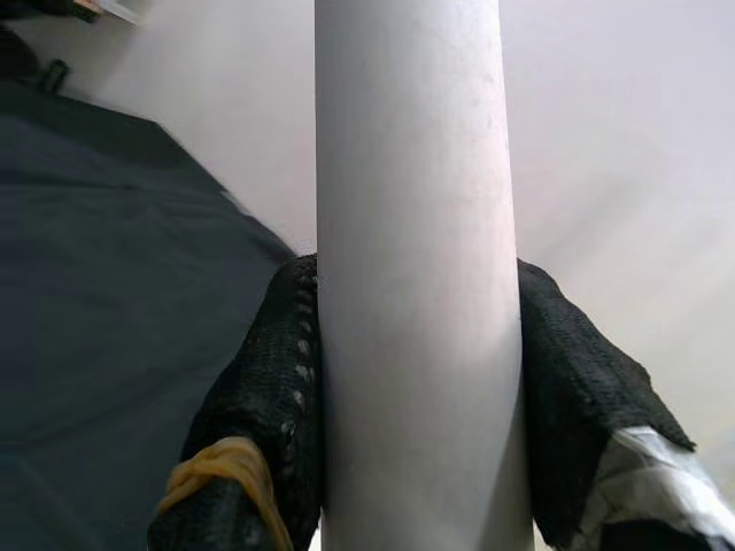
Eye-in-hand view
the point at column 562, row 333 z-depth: 6.2 cm
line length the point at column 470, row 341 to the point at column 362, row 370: 1.5 cm
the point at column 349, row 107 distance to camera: 6.5 cm
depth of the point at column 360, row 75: 6.5 cm
